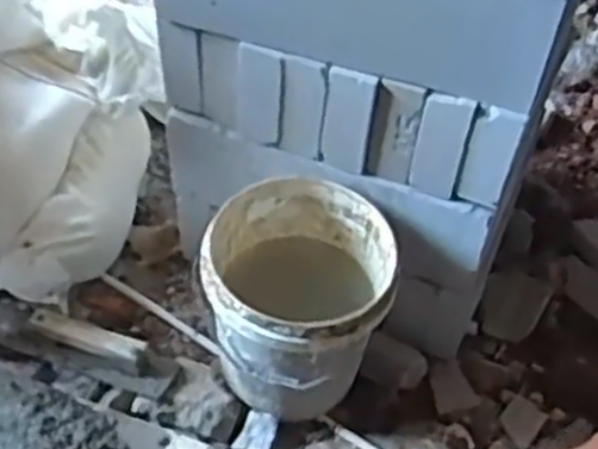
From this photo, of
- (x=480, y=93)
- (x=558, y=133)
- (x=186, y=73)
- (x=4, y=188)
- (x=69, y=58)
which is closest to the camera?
(x=480, y=93)

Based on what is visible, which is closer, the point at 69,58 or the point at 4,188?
the point at 4,188

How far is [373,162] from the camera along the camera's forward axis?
58.27 inches

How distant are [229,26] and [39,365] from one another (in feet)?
2.510

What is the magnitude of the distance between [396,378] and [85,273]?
2.197ft

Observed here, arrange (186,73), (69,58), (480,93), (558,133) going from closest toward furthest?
(480,93) → (186,73) → (69,58) → (558,133)

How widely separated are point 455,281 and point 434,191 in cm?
24.3

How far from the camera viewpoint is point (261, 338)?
1.378 m

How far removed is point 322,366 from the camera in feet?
4.810

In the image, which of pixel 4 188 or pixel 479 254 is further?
pixel 4 188

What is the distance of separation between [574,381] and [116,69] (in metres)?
1.189

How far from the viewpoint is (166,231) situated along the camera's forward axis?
1.952m

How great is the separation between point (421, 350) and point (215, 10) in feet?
2.600

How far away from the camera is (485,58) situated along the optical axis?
50.97 inches

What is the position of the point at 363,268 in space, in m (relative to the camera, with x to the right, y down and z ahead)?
(0.118, 0.081, 1.593)

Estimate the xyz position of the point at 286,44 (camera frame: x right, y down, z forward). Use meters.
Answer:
(-0.019, -0.276, 1.381)

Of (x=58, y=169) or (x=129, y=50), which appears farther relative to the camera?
(x=129, y=50)

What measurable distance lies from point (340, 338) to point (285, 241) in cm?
29.0

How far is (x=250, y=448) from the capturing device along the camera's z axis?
1.609 metres

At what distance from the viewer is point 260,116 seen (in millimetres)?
1514

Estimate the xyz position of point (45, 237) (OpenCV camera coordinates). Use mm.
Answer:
(-495, 27, 1719)

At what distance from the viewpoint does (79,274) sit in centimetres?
179.2

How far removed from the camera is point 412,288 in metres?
1.704
